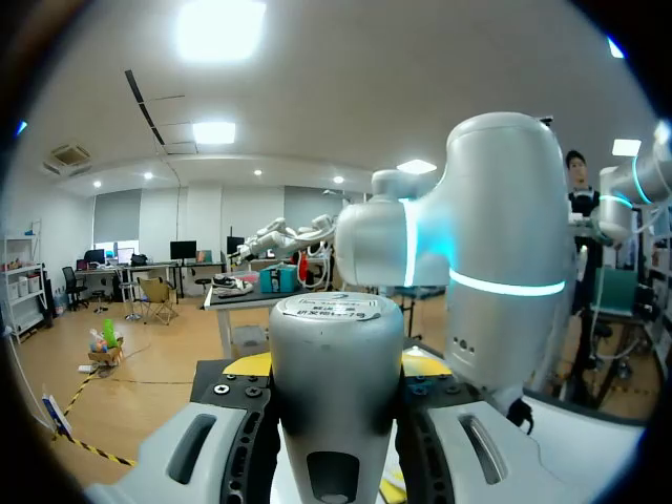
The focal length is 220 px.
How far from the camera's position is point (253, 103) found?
6.132 ft

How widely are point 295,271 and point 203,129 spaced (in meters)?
2.352

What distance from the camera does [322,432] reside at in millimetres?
69

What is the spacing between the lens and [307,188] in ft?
16.887

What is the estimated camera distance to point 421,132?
2627 mm

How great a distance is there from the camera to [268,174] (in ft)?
13.778

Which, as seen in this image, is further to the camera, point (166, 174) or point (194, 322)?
point (166, 174)

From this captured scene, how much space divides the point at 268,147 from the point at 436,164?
10.010 ft

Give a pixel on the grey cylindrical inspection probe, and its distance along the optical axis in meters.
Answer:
(336, 348), 0.068 meters

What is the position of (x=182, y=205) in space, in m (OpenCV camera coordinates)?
(-3.463, -1.191, 3.822)

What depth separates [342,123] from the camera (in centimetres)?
252.9

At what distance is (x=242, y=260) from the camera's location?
1525 mm

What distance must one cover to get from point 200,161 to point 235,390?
4096 millimetres

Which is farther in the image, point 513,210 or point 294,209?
point 294,209

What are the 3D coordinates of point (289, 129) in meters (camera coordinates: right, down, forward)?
(-0.720, -1.796, 2.626)

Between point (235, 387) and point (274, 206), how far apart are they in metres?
5.216

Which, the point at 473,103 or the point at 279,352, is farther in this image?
the point at 473,103

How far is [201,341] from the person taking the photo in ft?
6.864
